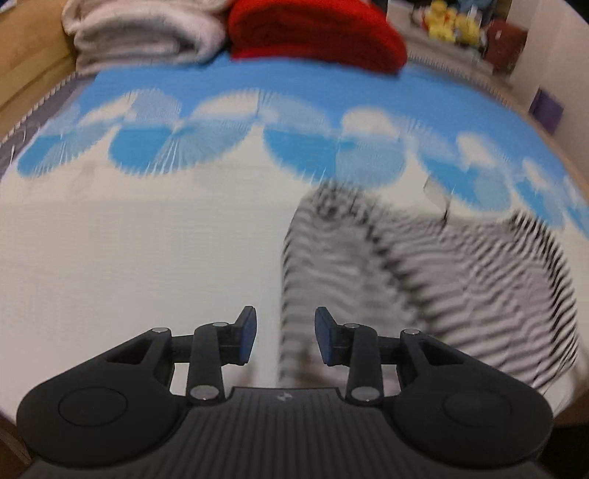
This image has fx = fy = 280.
The bed cover located at [129, 258] to point [167, 226], how far? [m] No need to be exact.
Answer: 0.07
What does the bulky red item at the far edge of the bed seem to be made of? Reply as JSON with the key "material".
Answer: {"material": "fabric"}
Estimate the distance between the camera and the red folded blanket located at [316, 33]. [m] No need to be exact.
Answer: 0.63
Range to point [92, 307]? [m] No need to be exact.
Answer: 0.26
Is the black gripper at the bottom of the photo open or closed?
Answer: The gripper is open, with a gap between its two fingers.
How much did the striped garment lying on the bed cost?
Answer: The photo can't show what the striped garment cost.
